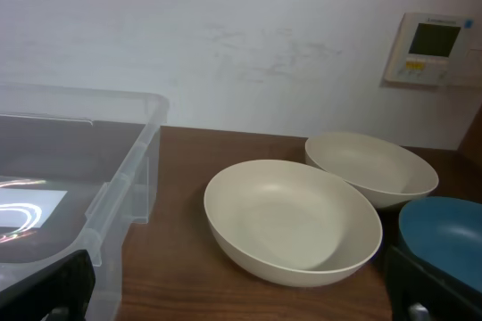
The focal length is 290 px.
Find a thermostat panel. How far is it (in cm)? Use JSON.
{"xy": [429, 49], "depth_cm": 53.1}
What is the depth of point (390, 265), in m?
0.087
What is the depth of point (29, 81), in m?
0.579
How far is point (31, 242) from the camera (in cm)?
30.6
